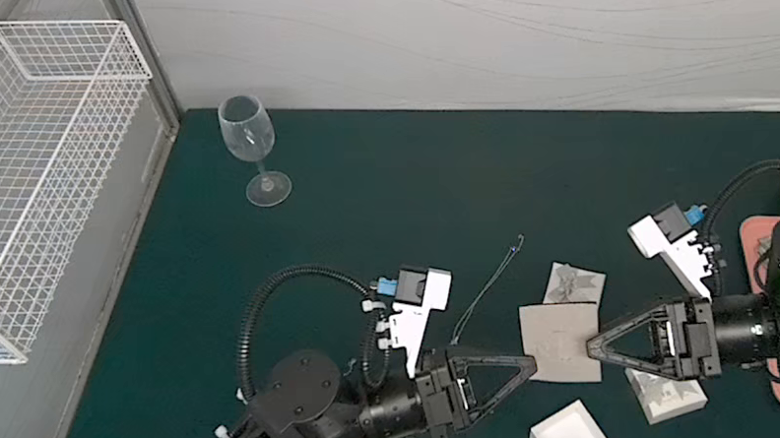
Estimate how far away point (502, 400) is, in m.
0.630
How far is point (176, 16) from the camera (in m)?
1.114
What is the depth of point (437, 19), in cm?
112.8
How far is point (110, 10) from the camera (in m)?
1.063
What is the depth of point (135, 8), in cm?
108.6
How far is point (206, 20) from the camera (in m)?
1.111
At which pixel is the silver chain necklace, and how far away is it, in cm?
(478, 299), 101.2 cm
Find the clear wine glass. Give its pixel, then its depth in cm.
(245, 122), 98.8 cm
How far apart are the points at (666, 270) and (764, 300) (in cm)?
8.7
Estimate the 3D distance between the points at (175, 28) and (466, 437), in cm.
83.0
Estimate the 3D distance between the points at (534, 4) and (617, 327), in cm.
63.4
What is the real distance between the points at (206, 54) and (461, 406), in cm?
80.2
